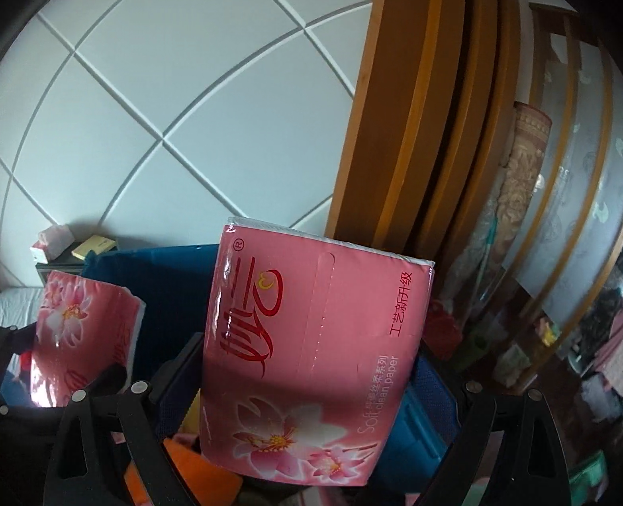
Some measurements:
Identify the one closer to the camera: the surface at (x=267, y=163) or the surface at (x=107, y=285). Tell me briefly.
The surface at (x=107, y=285) is closer.

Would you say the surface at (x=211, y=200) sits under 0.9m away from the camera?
yes

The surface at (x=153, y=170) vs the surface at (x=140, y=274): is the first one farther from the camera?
yes

